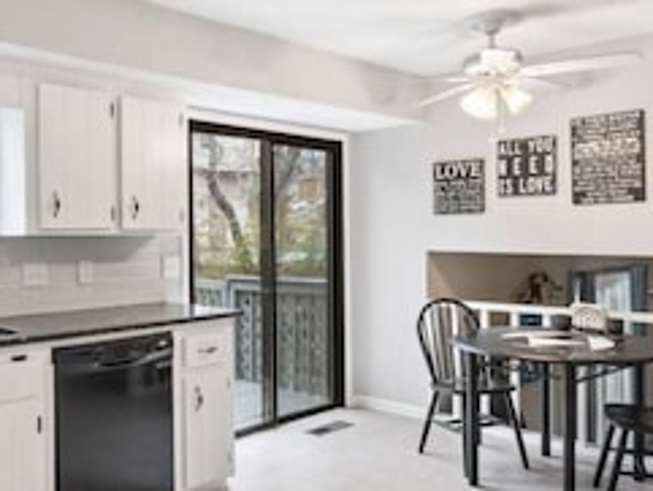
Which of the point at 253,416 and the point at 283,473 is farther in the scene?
the point at 253,416

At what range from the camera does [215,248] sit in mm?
4600

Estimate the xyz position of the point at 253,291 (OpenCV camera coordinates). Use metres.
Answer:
(-0.54, 0.32, 4.89)

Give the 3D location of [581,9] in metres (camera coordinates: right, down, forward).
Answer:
(1.26, -1.20, 3.81)

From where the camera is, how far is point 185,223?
395cm

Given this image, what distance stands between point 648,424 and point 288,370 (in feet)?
8.14

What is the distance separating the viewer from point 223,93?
399cm

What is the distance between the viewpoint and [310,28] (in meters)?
3.97

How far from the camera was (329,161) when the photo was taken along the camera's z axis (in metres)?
5.56

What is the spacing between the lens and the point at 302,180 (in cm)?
528

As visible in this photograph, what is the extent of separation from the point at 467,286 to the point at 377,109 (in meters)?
1.56

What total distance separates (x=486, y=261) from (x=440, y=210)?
747 mm

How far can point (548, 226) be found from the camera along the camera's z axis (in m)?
4.68

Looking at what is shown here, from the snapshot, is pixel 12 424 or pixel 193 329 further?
pixel 193 329

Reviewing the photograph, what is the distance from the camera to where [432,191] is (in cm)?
518

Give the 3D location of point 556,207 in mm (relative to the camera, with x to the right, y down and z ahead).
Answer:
(1399, -234, 4642)

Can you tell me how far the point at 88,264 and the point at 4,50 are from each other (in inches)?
46.6

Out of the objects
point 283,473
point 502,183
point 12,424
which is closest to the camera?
point 12,424

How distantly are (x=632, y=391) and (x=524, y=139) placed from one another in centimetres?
179

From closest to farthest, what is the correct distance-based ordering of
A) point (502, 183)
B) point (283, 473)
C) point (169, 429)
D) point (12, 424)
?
point (12, 424) < point (169, 429) < point (283, 473) < point (502, 183)

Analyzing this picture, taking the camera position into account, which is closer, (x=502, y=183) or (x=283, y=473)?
(x=283, y=473)

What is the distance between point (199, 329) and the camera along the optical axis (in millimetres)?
3558

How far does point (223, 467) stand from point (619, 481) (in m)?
2.08
